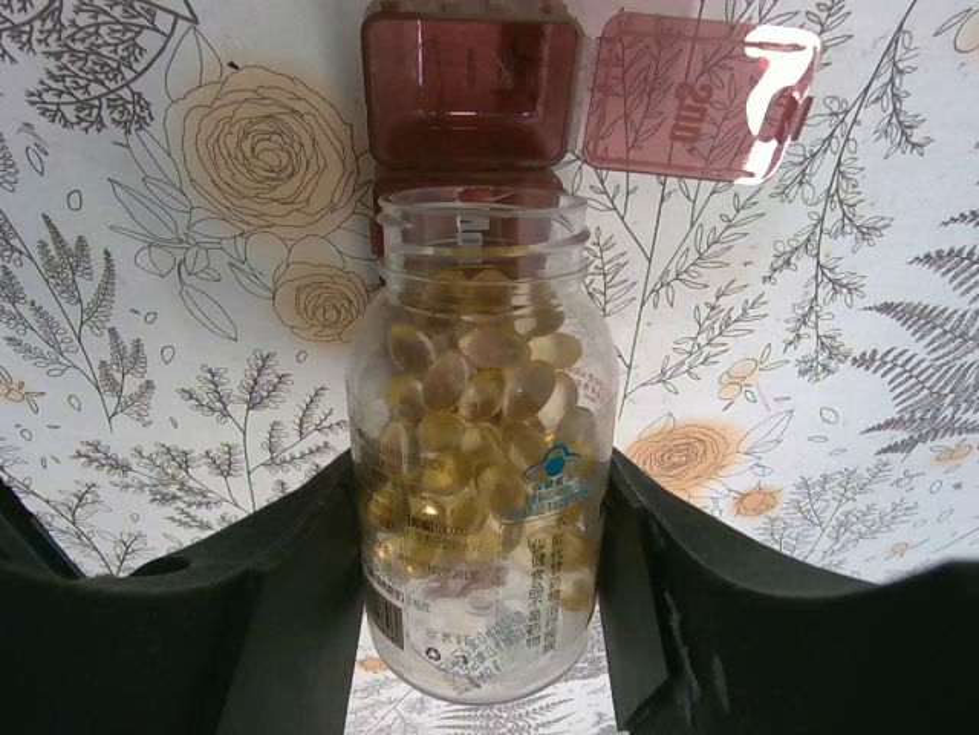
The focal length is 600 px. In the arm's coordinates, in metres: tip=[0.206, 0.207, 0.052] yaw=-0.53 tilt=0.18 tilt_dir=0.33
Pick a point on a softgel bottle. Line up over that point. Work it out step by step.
Softgel bottle: pixel (484, 375)
Where the gripper would land: (484, 451)
Gap right in the picture ≈ -0.002 m
Gap up in the picture ≈ 0.049 m
Picture right, in the arm's axes = (cos(yaw), sin(yaw)) = (cos(-0.53), sin(-0.53)) = (0.863, -0.506)
Picture up, in the arm's axes = (-sin(yaw), cos(yaw)) = (0.506, 0.863)
Move = gap right · picture right + gap up · picture up = -0.002 · (0.863, -0.506) + 0.049 · (0.506, 0.863) = (0.023, 0.043) m
Target = tip + move = (0.206, 0.207) + (0.023, 0.043) = (0.229, 0.250) m
Distance to move = √(0.023² + 0.043²) = 0.049 m
Lined up already (within 0.02 m)? 0.049 ≥ 0.02, so no
